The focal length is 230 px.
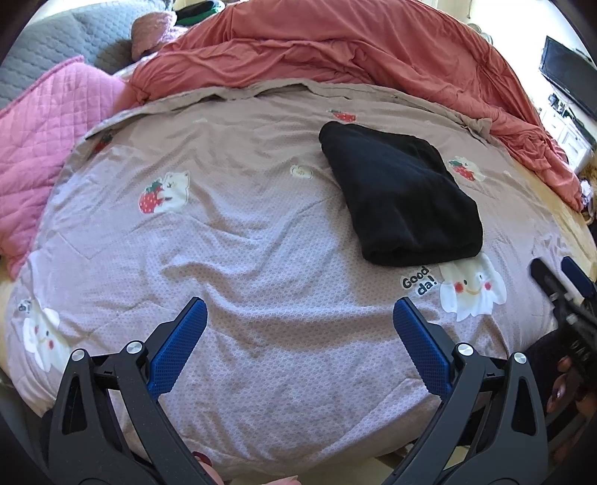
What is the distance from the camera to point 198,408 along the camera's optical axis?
0.145 meters

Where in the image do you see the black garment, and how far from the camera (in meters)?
(401,198), 0.235 meters

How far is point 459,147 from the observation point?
1.458 feet

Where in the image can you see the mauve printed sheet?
(243, 261)

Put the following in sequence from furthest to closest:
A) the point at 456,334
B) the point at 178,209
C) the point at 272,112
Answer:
1. the point at 272,112
2. the point at 178,209
3. the point at 456,334

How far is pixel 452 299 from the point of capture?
8.67 inches

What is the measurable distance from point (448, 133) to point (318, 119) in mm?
386

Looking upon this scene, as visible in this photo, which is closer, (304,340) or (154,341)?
(154,341)

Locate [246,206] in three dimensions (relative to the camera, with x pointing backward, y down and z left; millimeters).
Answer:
(-289, -42, 67)

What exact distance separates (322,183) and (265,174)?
0.085m

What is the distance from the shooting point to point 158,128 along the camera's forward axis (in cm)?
40.2

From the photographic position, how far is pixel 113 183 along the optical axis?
30.7cm

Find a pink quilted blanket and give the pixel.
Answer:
(41, 149)

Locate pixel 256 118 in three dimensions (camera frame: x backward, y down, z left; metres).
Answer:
(-0.423, -0.247, 0.085)

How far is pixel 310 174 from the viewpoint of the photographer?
1.088 ft

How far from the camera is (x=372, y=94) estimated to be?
0.523 m

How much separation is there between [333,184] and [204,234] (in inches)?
7.43

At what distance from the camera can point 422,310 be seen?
0.209 meters

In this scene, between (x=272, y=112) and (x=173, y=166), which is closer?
(x=173, y=166)

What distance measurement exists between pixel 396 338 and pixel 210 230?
0.786ft
